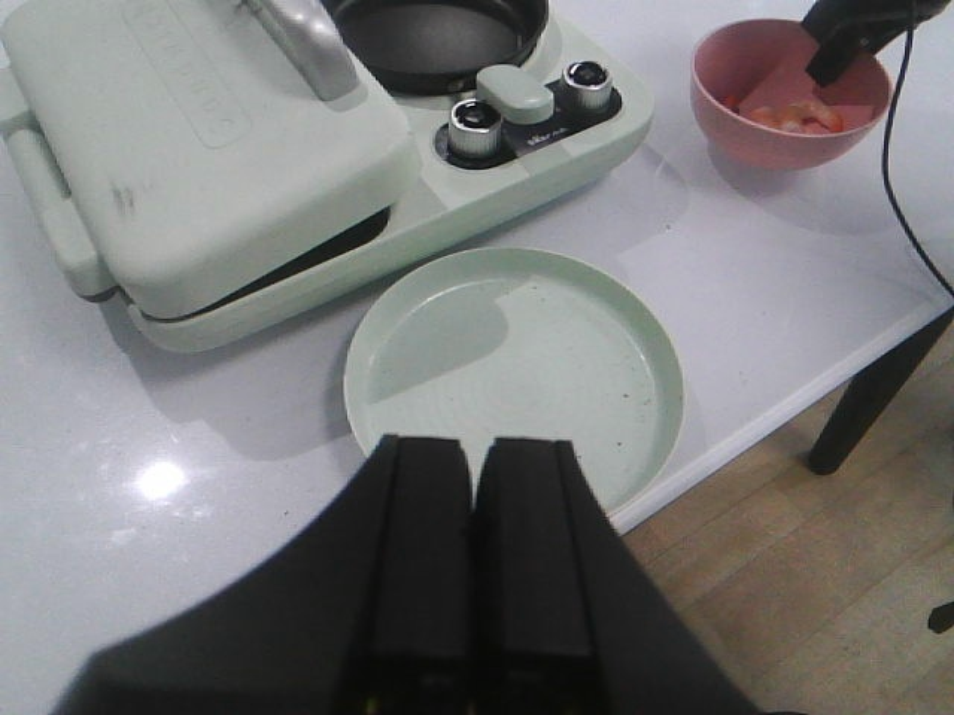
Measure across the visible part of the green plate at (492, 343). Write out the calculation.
Actual size ≈ 18.4 cm
Edge pixels: (358, 328), (681, 406)
Apparent size = √((681 − 358)² + (406 − 328)²) = 332 px
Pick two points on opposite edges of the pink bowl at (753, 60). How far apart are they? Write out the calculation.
Actual size ≈ 13.5 cm
Edge pixels: (690, 89), (888, 100)
Apparent size = √((888 − 690)² + (100 − 89)²) = 198 px
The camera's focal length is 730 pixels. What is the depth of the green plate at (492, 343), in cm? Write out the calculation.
Distance = focal length × actual size / apparent size = 730 × 18.4 / 332 = 40.5 cm
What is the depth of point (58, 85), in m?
0.405
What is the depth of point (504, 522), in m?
0.090
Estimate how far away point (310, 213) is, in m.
0.364
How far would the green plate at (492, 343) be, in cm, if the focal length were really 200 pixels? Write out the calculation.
Distance = focal length × actual size / apparent size = 200 × 18.4 / 332 = 11.1 cm
